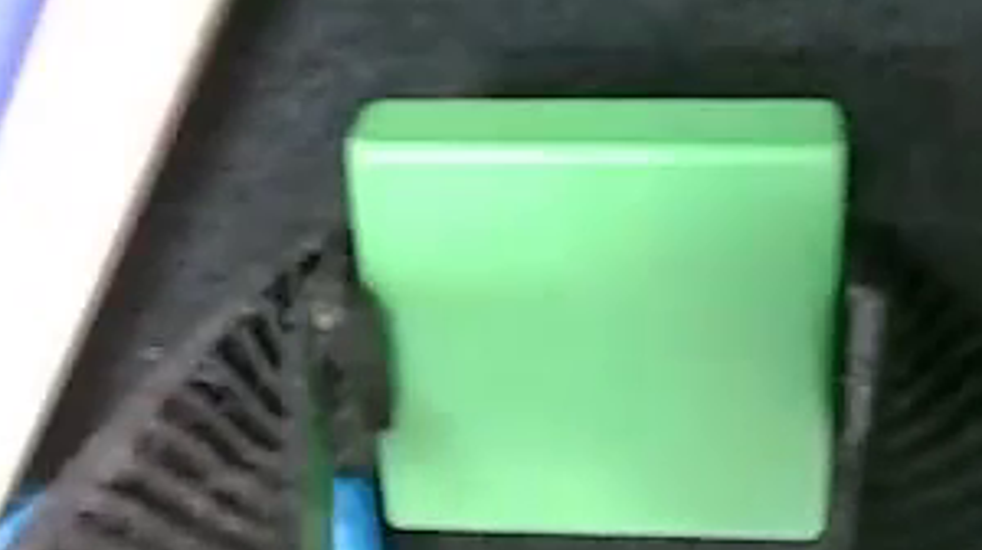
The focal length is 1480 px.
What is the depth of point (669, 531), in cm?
12.7
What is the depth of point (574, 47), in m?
0.124
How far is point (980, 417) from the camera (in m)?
0.103
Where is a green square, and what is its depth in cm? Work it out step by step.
Location: (600, 276)
Opposite edges: (388, 314), (833, 321)
Span in pixels = sqrt((833 - 388)^2 + (321 - 314)^2) = 445 px
Actual span: about 3.5 cm
Distance = focal length * actual span / span in pixels = 1480 * 3.5 / 445 = 11.6 cm
